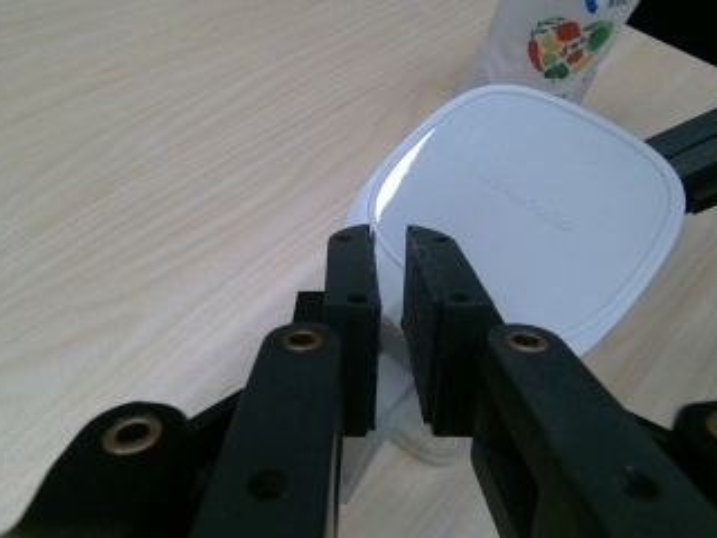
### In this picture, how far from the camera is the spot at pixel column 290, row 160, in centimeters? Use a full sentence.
The depth of the spot at pixel column 290, row 160 is 31.1 centimeters.

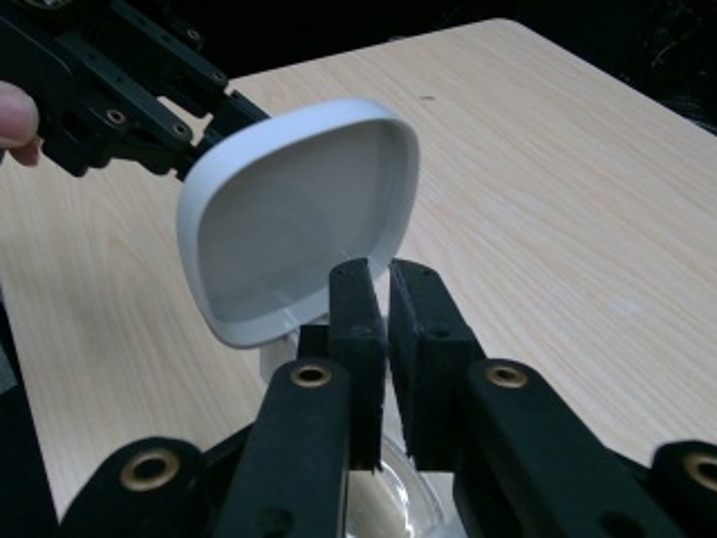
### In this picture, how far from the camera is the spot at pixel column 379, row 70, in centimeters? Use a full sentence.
The depth of the spot at pixel column 379, row 70 is 49.4 centimeters.

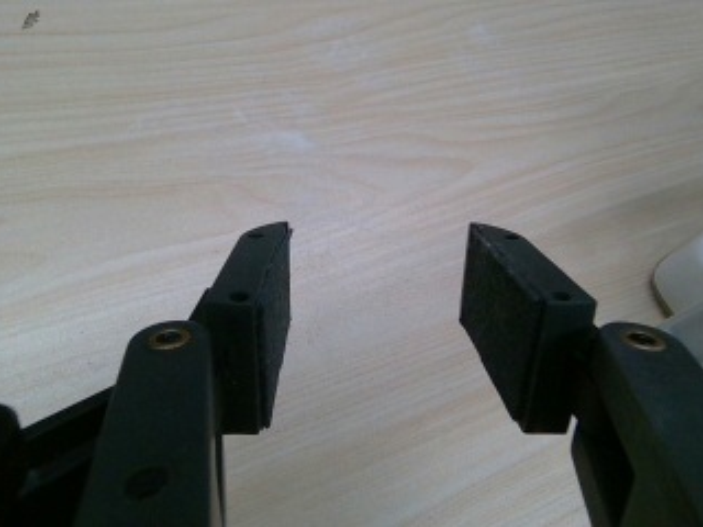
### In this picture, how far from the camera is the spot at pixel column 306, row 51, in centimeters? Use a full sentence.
The depth of the spot at pixel column 306, row 51 is 27.0 centimeters.

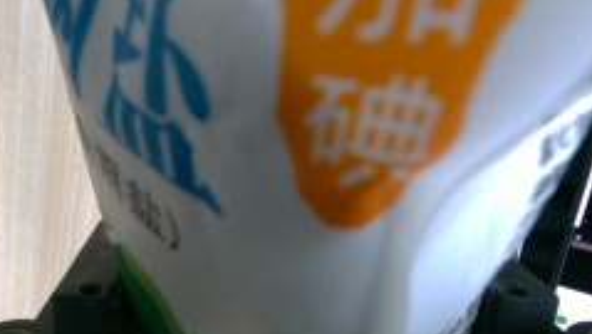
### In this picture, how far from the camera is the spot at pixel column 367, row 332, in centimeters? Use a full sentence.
The depth of the spot at pixel column 367, row 332 is 6.1 centimeters.

